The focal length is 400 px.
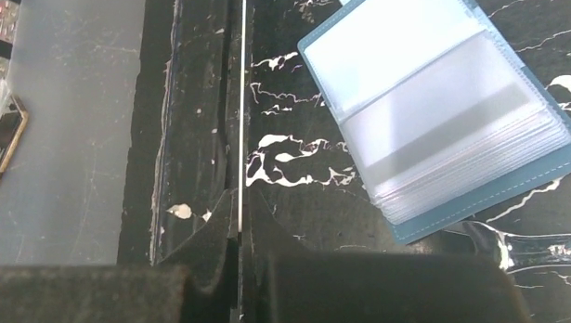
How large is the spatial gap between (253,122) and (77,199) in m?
0.26

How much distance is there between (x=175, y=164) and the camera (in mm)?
364

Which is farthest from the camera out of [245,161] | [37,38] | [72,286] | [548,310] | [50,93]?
[37,38]

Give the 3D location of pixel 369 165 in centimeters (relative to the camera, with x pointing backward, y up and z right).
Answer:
(-23.7, -0.2, 4.8)

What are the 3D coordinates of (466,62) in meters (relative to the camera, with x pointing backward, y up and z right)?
(-0.220, 0.053, 0.095)

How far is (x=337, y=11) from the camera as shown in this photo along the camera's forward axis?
0.918 ft

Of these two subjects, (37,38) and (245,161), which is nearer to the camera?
(245,161)

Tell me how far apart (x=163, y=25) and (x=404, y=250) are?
1.065 ft

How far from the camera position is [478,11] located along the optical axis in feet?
0.76

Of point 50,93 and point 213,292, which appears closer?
point 213,292

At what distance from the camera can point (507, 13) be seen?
0.765 ft

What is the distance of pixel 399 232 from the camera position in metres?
0.23

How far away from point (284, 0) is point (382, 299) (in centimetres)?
32.6

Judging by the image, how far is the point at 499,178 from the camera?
211 millimetres

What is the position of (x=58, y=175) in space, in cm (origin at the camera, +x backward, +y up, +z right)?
(-47.7, -1.8, -28.4)

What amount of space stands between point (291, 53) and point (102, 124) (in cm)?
25.4

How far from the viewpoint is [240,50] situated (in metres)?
0.35

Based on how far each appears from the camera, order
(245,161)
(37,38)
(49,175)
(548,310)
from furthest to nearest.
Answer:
(37,38)
(49,175)
(245,161)
(548,310)

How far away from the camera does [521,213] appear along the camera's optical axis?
0.21 meters

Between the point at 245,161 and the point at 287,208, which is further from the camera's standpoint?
the point at 245,161

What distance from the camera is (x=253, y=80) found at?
329 mm

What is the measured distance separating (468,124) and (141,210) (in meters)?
0.29

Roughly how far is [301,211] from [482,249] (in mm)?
112
